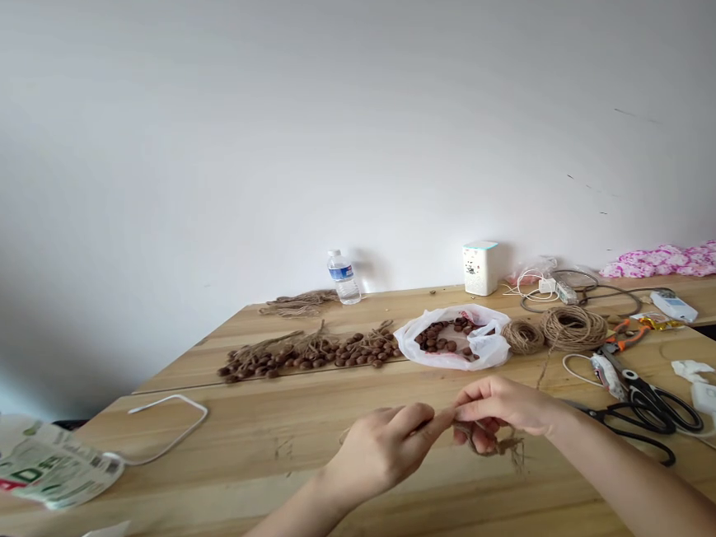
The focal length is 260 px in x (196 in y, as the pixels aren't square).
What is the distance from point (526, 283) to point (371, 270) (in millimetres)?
531

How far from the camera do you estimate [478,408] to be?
235mm

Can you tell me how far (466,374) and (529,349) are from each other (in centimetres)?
14.2

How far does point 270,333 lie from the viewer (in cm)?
83.6

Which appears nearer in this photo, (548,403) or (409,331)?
(548,403)

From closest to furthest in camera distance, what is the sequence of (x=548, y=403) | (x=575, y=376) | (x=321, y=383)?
(x=548, y=403) → (x=575, y=376) → (x=321, y=383)

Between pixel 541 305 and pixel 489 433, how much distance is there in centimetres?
55.3

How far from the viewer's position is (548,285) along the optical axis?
25.16 inches

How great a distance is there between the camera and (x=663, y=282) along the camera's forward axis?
0.645 meters

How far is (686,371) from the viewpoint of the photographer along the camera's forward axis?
291 millimetres

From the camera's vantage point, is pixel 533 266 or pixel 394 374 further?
pixel 533 266

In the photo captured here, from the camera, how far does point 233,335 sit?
87.3 centimetres

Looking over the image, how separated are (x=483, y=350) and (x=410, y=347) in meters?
0.144

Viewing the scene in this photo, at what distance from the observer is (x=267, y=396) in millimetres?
582

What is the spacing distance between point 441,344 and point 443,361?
0.331 feet

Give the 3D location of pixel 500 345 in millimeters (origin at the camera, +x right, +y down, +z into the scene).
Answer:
(269, 203, 455)

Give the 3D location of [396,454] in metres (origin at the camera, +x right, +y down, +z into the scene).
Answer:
(0.030, 0.208, 0.217)

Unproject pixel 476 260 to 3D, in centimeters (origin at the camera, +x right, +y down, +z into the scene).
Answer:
(33.6, -3.4, 71.2)

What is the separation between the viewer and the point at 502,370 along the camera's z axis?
449 millimetres

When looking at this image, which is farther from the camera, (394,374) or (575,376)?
(394,374)

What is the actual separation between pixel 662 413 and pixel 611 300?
46.0 centimetres

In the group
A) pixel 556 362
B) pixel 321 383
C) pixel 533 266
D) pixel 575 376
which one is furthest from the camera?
pixel 533 266

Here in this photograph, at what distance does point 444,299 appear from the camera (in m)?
0.799
